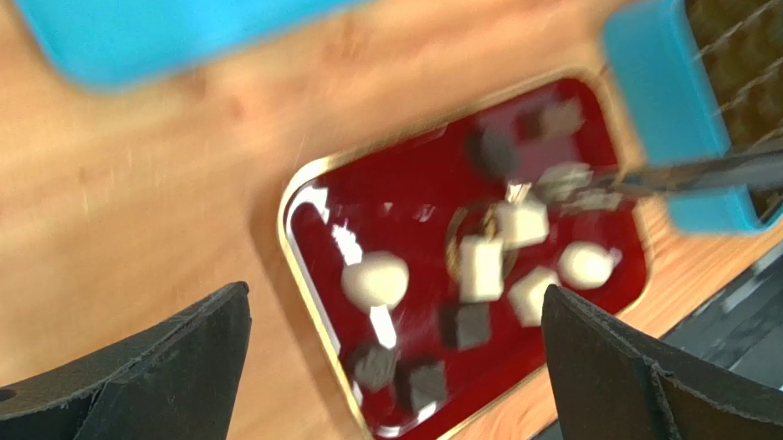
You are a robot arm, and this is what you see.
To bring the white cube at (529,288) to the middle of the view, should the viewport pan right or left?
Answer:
right
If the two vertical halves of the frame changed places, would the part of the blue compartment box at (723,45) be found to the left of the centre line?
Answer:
yes
